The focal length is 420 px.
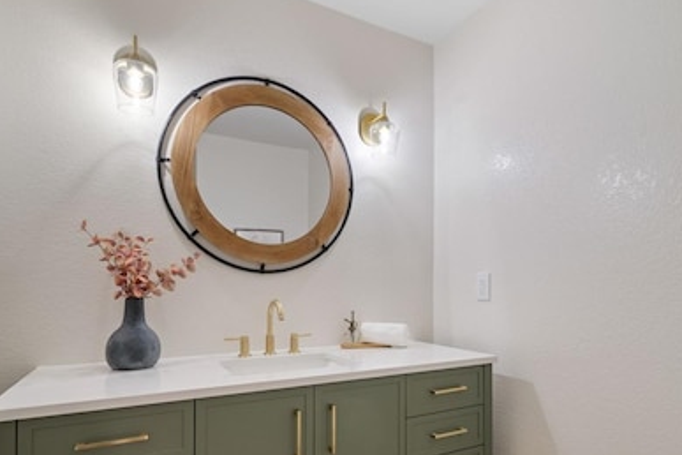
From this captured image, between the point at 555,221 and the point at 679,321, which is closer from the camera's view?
the point at 679,321

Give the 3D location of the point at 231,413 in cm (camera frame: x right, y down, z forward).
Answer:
(-31, 54, 117)

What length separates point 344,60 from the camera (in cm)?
218

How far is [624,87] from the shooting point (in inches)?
56.8

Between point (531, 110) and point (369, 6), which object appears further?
point (369, 6)

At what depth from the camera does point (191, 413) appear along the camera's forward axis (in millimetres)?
1116

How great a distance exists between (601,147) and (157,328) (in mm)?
1766

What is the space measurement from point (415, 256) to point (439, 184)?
1.36ft

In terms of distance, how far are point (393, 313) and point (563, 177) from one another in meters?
1.00

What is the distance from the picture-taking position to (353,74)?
7.18 feet

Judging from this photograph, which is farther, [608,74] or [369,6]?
[369,6]

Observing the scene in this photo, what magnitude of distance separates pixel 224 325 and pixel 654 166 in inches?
64.8

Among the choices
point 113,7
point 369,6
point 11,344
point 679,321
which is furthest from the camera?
point 369,6

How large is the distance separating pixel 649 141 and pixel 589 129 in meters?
0.23

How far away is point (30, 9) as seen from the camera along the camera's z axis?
1650 mm

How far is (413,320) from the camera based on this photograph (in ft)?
7.09

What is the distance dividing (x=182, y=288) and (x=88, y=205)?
17.1 inches

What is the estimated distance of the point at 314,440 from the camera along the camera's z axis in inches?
49.6

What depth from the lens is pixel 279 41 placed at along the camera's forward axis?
2.04 meters

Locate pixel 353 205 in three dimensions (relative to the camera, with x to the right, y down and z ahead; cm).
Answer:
(7, -9, 208)

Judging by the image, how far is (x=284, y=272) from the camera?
6.20 feet

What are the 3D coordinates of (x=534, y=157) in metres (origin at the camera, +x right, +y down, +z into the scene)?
(0.80, -0.27, 1.74)

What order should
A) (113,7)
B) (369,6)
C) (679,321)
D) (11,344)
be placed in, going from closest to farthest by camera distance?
(679,321)
(11,344)
(113,7)
(369,6)
